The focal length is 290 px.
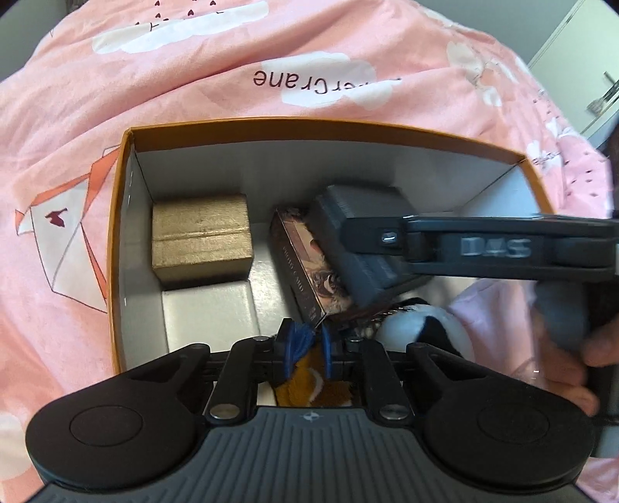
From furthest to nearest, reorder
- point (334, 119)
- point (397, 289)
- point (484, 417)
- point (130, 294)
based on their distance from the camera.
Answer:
point (397, 289) → point (334, 119) → point (130, 294) → point (484, 417)

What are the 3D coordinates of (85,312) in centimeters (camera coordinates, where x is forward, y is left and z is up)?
(14.2, 14.6, -3.5)

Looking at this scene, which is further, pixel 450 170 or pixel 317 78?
pixel 317 78

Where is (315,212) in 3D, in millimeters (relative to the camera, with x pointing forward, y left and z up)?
(187, -3, 30)

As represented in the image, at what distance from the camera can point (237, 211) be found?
0.163m

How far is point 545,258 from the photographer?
7.9 cm

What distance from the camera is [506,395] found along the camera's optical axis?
0.055m

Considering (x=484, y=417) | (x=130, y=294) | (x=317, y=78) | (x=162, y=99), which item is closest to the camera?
(x=484, y=417)

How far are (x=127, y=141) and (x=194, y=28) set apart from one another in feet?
0.816

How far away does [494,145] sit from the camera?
0.584ft

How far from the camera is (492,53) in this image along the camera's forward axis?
28.31 inches

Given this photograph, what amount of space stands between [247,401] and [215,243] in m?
0.107

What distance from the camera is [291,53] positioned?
266 millimetres

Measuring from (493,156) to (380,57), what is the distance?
0.201 m

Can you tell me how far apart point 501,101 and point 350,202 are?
0.561m

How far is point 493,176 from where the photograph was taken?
0.224 metres

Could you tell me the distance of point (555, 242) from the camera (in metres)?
0.075

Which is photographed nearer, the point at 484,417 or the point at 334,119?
the point at 484,417

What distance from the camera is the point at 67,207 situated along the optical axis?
0.524ft

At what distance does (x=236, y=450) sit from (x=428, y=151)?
0.638ft

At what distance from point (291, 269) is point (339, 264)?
0.110 ft

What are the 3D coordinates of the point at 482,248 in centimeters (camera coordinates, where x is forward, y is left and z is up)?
(9.7, -6.6, 0.4)

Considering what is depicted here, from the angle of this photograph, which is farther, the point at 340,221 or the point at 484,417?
the point at 340,221
